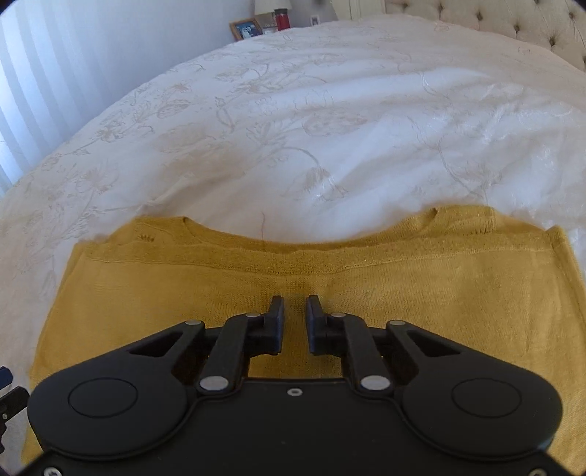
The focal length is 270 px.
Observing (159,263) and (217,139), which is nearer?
(159,263)

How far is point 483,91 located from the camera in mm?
273

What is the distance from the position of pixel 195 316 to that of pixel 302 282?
0.219 feet

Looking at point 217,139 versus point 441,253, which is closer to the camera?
point 441,253

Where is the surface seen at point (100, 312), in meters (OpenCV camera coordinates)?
(-0.145, 0.052, 0.158)

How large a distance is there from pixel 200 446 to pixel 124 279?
0.178 metres

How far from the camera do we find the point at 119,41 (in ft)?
2.536

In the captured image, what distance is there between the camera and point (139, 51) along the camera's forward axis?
2.870 ft

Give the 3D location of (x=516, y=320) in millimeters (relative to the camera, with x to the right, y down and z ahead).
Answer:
(125, 46, 114)

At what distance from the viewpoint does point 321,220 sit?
18.9cm

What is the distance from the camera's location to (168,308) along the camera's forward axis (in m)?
0.155

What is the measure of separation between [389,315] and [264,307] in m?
0.068

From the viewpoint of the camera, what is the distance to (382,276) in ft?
0.496

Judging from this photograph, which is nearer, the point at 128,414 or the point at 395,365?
the point at 128,414

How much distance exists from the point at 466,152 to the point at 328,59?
0.320 metres

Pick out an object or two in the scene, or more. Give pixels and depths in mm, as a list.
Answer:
- embroidered bedspread [311,121]: 260 mm
- garment [457,293]: 134 mm

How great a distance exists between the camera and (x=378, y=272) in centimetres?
15.3

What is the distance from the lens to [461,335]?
118 millimetres
